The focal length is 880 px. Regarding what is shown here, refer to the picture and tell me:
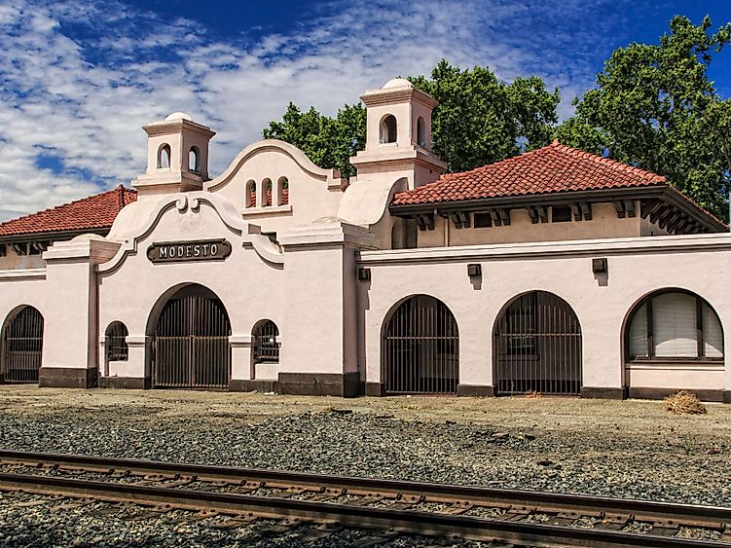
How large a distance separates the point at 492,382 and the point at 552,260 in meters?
3.22

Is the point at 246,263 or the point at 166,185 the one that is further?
the point at 166,185

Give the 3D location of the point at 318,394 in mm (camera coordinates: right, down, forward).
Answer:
(-1162, 3004, 21851)

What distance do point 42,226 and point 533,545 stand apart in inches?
1088

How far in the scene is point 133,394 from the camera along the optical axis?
23.1 metres

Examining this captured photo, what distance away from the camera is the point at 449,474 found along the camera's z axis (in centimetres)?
1116

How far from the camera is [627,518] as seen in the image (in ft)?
27.5

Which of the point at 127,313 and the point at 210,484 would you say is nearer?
the point at 210,484

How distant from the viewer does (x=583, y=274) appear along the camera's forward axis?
19998mm

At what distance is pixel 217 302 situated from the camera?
967 inches

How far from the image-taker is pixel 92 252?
84.0 feet

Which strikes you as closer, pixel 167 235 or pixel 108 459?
pixel 108 459

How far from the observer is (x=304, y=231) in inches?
879

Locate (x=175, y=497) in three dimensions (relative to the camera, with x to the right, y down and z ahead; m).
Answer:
(-2.08, 2.46, 9.66)

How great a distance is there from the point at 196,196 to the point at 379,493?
15788 mm

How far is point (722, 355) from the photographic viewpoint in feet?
61.9

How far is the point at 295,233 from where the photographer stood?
2238 cm

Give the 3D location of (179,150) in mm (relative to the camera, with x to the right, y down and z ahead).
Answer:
(-6312, -4199, 29891)

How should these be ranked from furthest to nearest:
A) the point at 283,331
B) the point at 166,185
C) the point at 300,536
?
the point at 166,185, the point at 283,331, the point at 300,536

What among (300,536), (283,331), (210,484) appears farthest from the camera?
(283,331)

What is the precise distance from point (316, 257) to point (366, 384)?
3451 mm

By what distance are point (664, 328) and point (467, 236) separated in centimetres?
653

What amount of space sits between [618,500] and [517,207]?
49.8 feet
